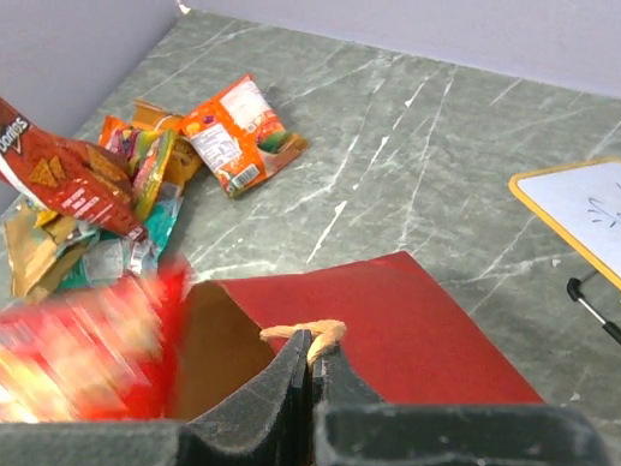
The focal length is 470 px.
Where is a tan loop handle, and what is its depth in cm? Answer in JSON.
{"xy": [329, 335], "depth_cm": 13.0}
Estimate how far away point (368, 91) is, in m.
0.69
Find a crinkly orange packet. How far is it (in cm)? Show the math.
Pixel: (236, 131)
Edges: (204, 163), (274, 112)
Size in the image = √((274 - 204)² + (163 - 112)²) = 87 px
Actual size ≈ 11.7 cm
Distance from the camera = focal length × actual size / size in the image = 470 × 11.7 / 87 = 63.2 cm
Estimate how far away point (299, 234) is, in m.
0.60
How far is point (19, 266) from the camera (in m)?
0.60
